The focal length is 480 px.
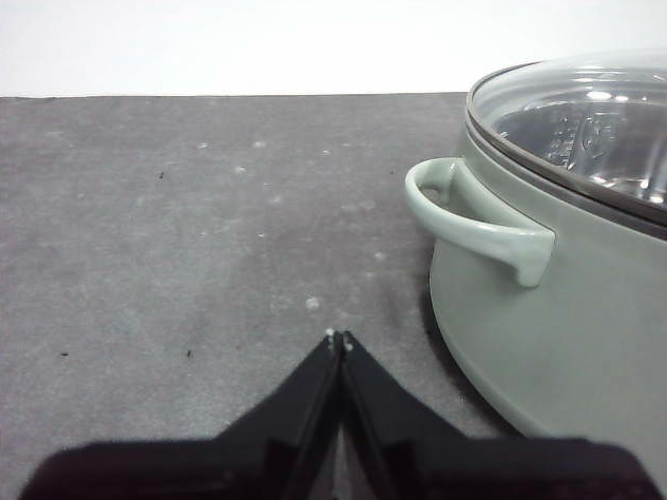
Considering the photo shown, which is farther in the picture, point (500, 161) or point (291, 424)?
point (500, 161)

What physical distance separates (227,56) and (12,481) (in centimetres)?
61.4

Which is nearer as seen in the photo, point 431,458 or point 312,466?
point 431,458

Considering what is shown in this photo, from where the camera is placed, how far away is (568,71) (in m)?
0.298

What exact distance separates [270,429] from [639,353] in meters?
0.139

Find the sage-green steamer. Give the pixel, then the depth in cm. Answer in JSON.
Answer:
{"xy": [564, 314], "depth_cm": 17.9}

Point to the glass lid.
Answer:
[585,117]

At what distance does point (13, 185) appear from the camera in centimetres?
47.3

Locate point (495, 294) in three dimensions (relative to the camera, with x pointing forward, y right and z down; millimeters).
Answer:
(205, 70, 19)

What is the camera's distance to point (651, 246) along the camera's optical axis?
0.488 feet

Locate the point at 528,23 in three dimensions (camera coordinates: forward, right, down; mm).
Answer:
(708, 287, -334)

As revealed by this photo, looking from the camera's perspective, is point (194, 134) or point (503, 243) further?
point (194, 134)

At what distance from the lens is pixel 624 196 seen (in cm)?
15.3

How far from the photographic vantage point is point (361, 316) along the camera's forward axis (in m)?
0.315

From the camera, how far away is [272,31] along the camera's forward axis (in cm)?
68.4

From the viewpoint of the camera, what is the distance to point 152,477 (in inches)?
2.07

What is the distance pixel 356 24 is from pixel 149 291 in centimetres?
52.4

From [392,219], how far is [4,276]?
0.300 meters

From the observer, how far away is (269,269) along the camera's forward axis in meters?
0.359
